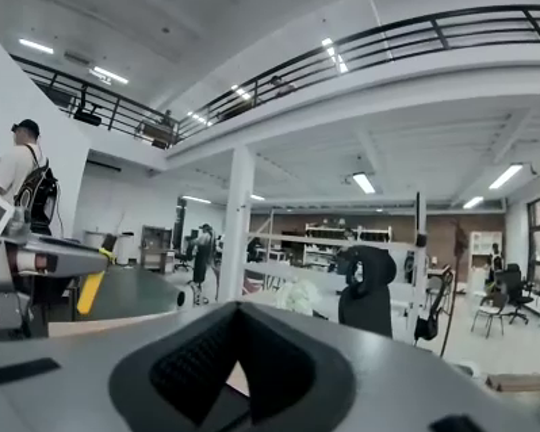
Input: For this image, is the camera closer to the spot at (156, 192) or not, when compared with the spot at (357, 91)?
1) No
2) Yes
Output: 1
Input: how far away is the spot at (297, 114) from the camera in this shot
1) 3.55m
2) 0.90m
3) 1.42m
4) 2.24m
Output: 4
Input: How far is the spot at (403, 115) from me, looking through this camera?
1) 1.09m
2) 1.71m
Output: 2
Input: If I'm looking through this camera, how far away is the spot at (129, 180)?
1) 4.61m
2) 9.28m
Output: 1
